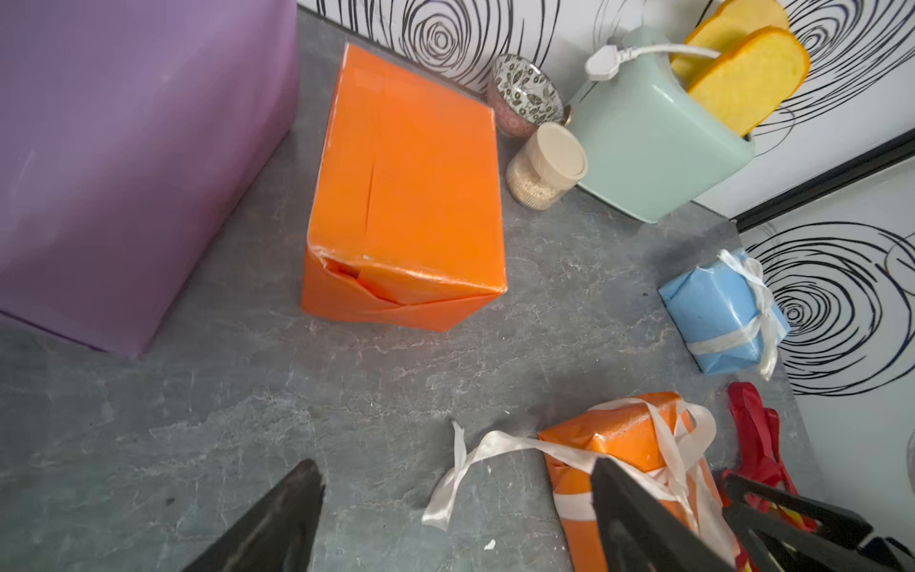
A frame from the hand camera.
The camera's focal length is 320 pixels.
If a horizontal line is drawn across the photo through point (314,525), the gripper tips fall above it.
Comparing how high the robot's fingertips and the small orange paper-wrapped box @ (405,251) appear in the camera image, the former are lower.
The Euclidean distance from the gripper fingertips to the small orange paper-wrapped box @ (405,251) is 14 centimeters.
